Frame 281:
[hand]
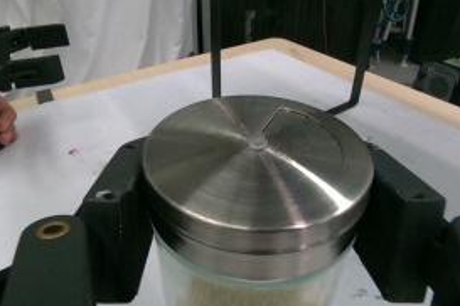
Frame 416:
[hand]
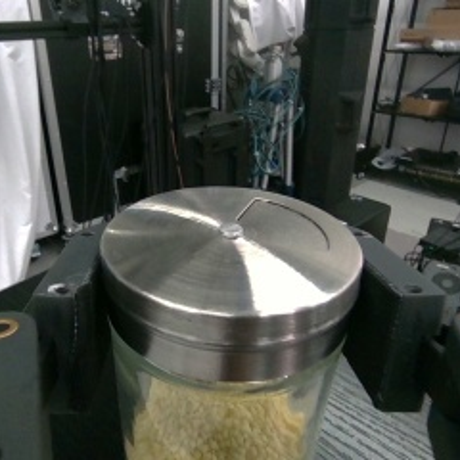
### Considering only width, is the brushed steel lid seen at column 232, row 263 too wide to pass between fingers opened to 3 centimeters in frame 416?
Yes

